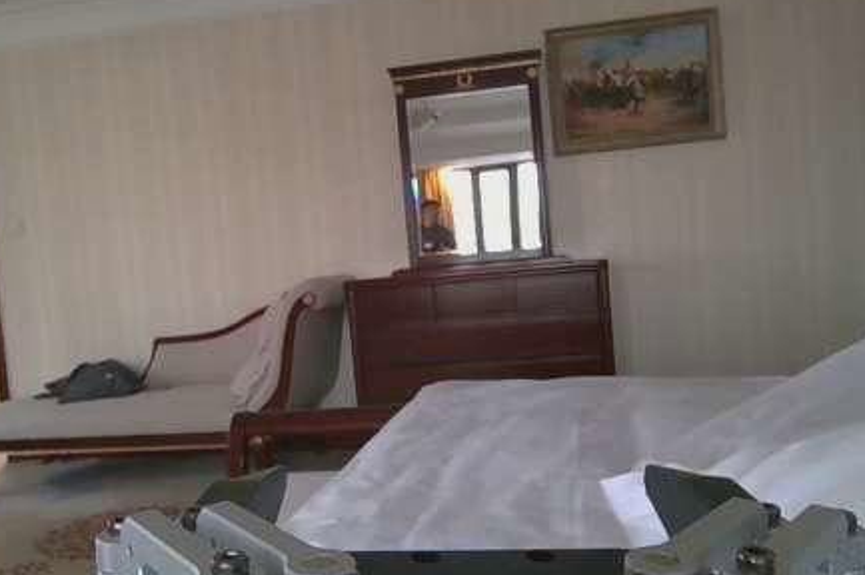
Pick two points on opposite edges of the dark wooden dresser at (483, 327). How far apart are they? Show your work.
Actual size ≈ 114.2 cm
Edge pixels: (351, 342), (609, 313)
Apparent size = √((609 − 351)² + (342 − 313)²) = 260 px
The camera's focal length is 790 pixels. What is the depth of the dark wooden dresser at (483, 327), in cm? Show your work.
Distance from the camera = focal length × actual size ÷ apparent size = 790 × 114.2 ÷ 260 = 347.0 cm
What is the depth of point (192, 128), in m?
4.08
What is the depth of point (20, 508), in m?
3.42
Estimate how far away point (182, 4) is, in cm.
403.6
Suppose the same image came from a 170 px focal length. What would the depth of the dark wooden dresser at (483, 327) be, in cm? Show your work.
Distance from the camera = focal length × actual size ÷ apparent size = 170 × 114.2 ÷ 260 = 74.7 cm
